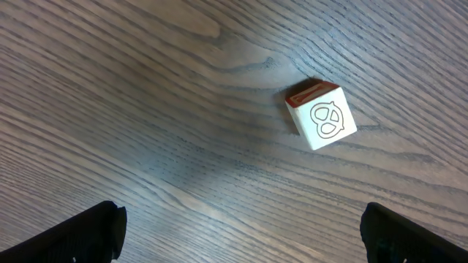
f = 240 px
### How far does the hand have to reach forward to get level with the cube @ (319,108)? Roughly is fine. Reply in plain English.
Counting only the direction the gripper points, the cube @ (319,108) is ahead of the jaw tips by 0.06 meters.

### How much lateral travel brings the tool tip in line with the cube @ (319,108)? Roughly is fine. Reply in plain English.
Relative to the jaws, the side-to-side position of the cube @ (319,108) is 0.05 meters to the right.

